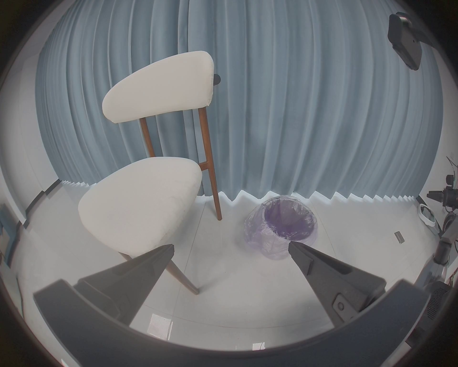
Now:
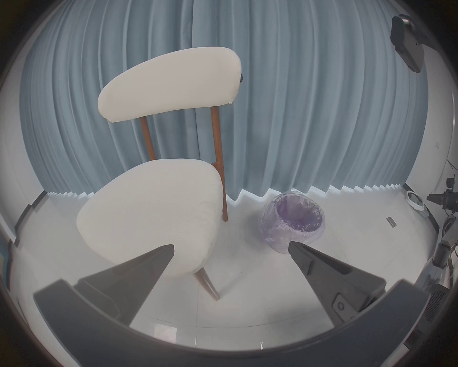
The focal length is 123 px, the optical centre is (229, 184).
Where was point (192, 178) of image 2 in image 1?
[173, 175]
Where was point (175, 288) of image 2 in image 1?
[162, 277]
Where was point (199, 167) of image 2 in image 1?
[184, 165]
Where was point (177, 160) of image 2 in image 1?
[169, 158]
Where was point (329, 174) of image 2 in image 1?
[334, 180]
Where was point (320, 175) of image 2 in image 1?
[324, 181]
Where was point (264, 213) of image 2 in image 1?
[254, 216]
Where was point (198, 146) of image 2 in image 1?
[196, 145]
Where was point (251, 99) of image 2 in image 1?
[249, 100]
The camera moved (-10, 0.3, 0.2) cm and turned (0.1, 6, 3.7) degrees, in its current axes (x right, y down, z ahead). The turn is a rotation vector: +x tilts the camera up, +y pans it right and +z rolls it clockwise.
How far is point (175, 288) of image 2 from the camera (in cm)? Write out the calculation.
Match in image 1: (162, 277)
Lens distortion: too large to triangulate
Depth ≈ 41.9 cm
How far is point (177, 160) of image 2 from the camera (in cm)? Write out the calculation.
Match in image 1: (169, 158)
Lens distortion: too large to triangulate
Depth ≈ 42.5 cm
